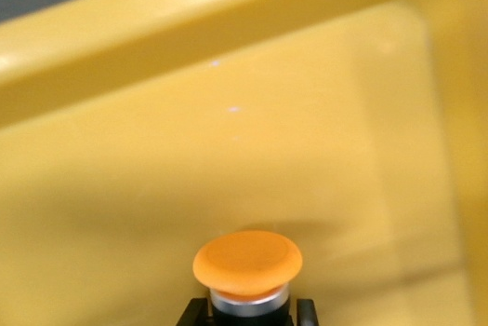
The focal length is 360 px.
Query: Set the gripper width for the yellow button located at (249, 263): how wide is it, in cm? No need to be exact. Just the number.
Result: 4
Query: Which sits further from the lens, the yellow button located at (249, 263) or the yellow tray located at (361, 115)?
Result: yellow tray
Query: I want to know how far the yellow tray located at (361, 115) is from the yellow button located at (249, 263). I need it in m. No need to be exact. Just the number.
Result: 0.07
